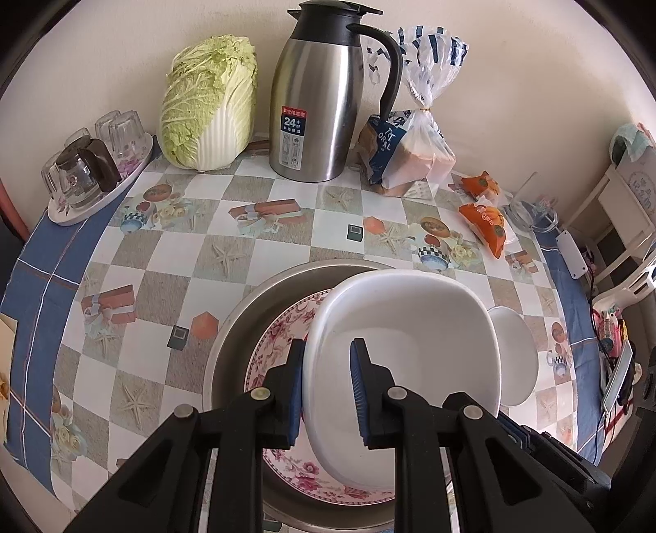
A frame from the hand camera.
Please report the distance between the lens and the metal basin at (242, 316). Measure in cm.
Approximately 18.5 cm
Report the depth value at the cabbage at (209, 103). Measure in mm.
Approximately 222 mm
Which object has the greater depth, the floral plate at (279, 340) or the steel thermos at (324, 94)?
The steel thermos
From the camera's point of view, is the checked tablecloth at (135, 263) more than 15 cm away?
Yes
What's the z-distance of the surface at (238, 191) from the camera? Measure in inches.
Approximately 12.8 in
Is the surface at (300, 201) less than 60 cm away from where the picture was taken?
Yes
